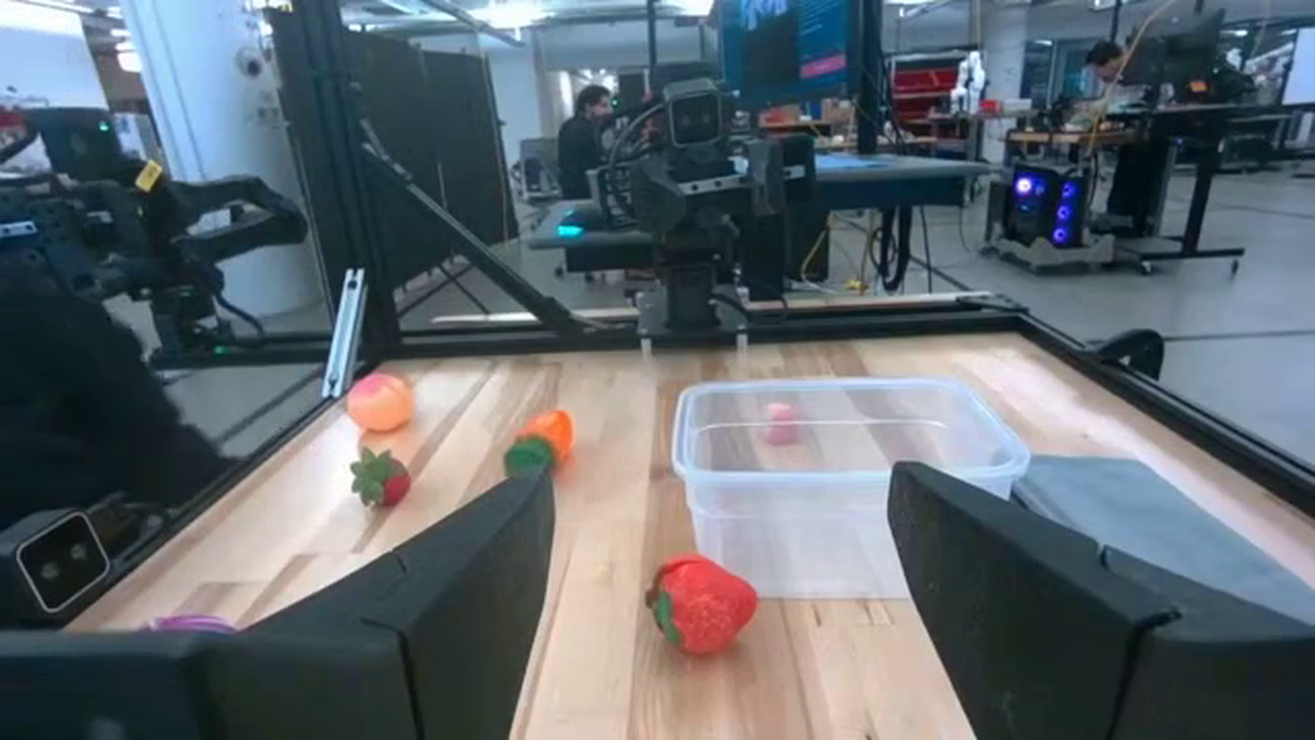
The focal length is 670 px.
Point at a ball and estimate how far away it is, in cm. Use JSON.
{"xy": [381, 403], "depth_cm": 57.7}
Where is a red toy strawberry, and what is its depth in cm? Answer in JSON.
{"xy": [701, 599], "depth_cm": 31.1}
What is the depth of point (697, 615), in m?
0.31
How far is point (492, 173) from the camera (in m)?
4.33
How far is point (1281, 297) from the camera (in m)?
3.46
